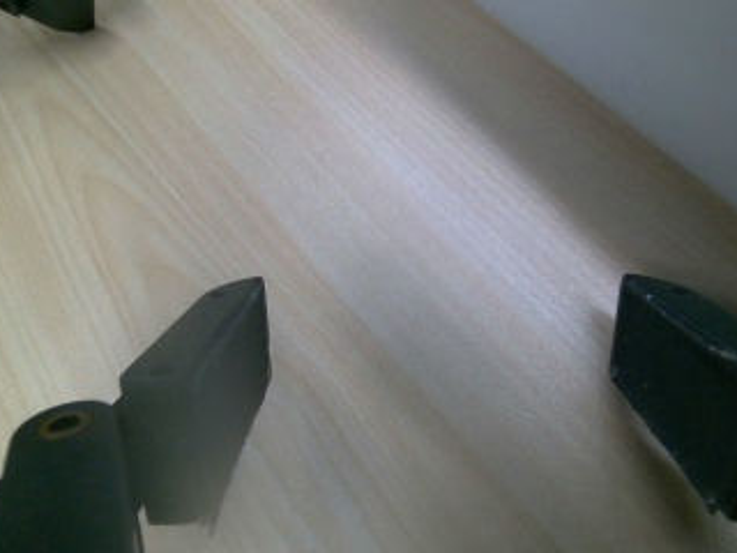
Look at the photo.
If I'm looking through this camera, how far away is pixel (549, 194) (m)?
0.121 m
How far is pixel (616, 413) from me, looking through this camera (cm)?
10.3 cm
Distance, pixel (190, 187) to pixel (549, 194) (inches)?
4.0 in
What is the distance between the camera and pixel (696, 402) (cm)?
6.9 cm
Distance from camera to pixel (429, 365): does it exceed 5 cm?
Yep
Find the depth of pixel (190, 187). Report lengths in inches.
6.0 in
